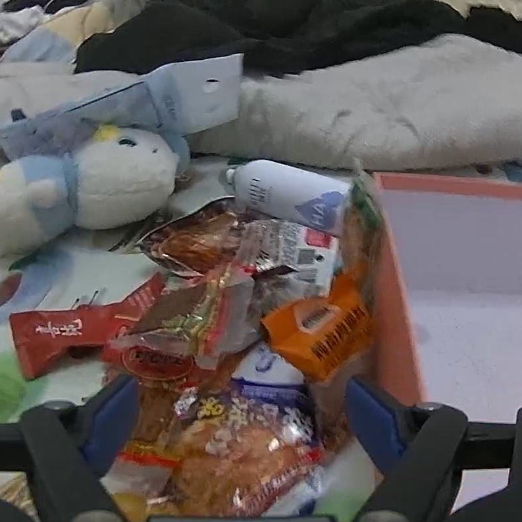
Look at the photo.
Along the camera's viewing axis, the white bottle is 511 mm out.
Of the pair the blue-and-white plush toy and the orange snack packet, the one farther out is the blue-and-white plush toy.
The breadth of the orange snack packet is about 48 mm.
